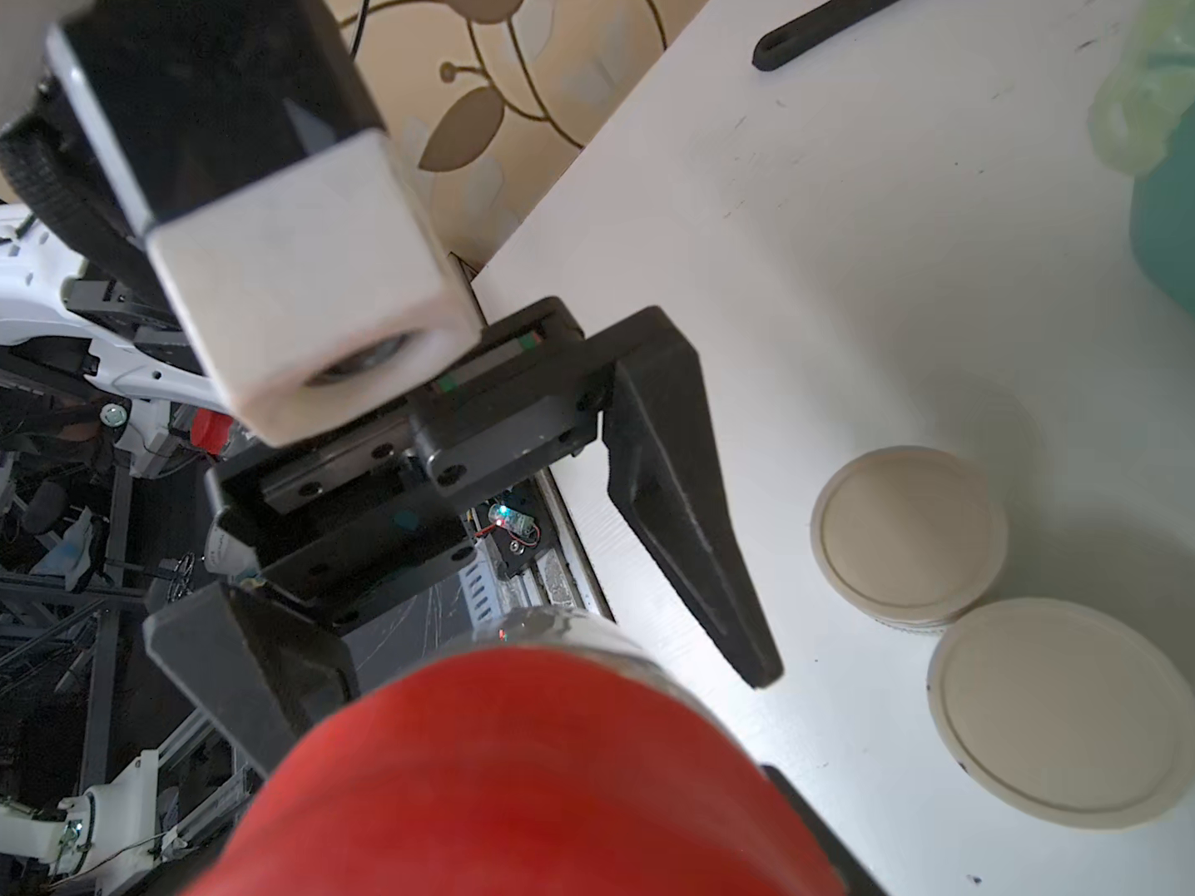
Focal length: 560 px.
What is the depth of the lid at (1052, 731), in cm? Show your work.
Real size ≈ 7.7 cm
Endpoints: (1008, 802), (1121, 623)
Apparent size = sqrt((1121 - 1008)^2 + (802 - 623)^2) = 212 px
Distance from the camera = focal length * real size / apparent size = 560 * 7.7 / 212 = 20.3 cm
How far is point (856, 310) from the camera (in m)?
0.371
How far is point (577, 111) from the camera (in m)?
0.648
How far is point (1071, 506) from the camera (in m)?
0.280
